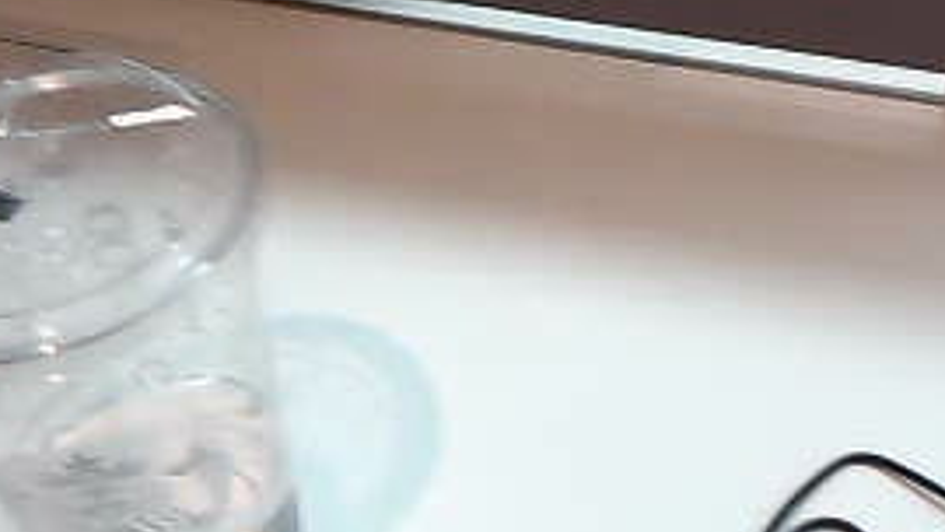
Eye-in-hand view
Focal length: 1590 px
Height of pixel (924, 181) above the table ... 0.0 cm
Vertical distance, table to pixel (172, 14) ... 0.0 cm
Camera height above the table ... 38.1 cm
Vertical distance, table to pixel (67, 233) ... 14.5 cm
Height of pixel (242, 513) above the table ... 5.2 cm
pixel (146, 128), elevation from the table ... 14.8 cm
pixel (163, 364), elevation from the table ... 12.1 cm
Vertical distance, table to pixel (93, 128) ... 14.9 cm
